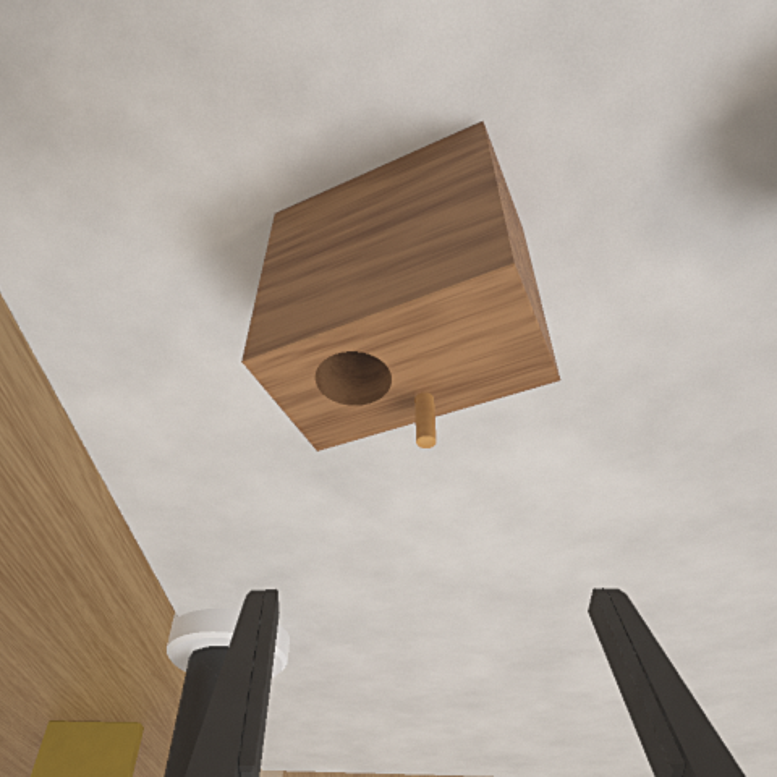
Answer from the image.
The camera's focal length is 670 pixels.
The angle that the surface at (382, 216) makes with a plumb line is 0°.
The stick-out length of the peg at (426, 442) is 1.6 centimeters.
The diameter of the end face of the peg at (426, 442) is 0.6 centimeters.
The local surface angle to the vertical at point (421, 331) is 90°.
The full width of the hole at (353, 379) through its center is 2.2 centimeters.
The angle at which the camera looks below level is 44°.
